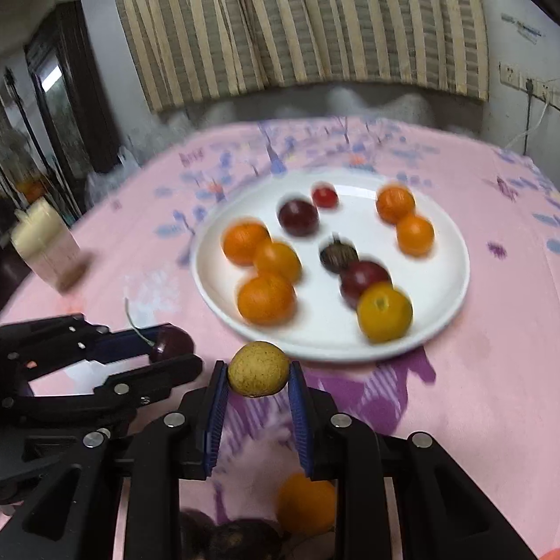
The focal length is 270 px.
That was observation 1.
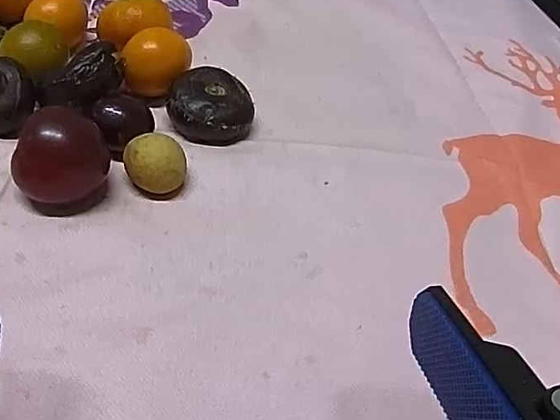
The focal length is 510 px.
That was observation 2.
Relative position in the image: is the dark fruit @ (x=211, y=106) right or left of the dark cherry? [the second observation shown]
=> Right.
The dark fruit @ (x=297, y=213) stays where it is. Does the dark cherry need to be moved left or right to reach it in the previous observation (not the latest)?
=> Right.
